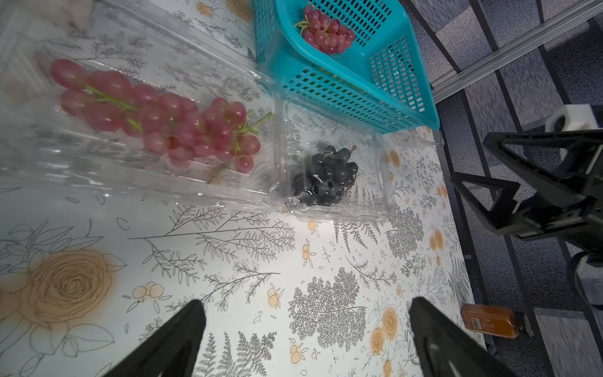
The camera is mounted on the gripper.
**Question:** To move the container at (135, 41) toward the frame edge it is already nearest, should the wrist yaw right or left?
**Answer:** right

**Question:** If a hook dragged the container at (135, 41) horizontally until it reached the nearer side edge of the picture, would it move left or right?
**Answer:** left

